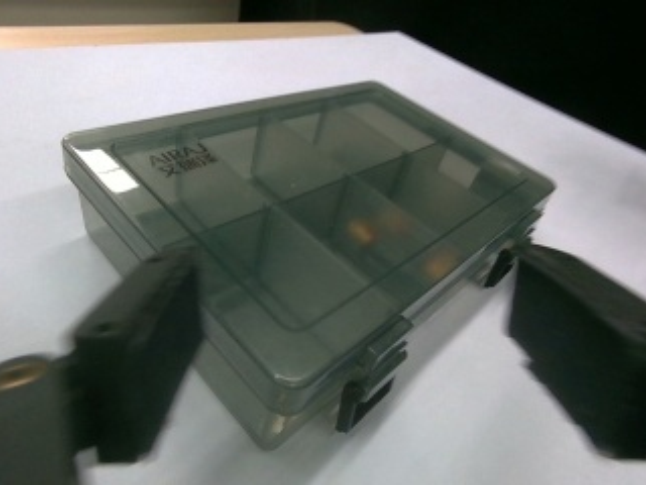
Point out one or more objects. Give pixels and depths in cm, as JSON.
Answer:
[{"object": "box", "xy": [309, 213], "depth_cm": 17.8}]

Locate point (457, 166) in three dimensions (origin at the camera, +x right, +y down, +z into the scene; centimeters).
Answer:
(7.7, -4.3, 25.3)

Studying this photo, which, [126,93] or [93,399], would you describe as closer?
[93,399]

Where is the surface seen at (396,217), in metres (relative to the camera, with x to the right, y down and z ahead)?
(0.031, -0.011, 0.185)

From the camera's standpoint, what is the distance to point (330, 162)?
0.203 m

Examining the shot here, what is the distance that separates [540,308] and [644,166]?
1.443 feet

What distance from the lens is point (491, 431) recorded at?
0.549 feet

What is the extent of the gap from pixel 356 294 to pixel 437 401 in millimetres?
64

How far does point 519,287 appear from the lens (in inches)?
3.62

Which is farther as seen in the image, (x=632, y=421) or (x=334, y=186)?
(x=334, y=186)

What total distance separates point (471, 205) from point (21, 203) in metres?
0.208

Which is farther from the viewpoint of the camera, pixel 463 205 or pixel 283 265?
pixel 463 205

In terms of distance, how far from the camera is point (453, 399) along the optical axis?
6.85 inches

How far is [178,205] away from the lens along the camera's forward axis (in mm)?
155

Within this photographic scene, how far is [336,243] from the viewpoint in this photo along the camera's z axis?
16.9 centimetres

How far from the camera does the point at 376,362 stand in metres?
0.137

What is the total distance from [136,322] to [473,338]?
17.0 centimetres

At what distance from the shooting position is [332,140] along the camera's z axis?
24.6cm
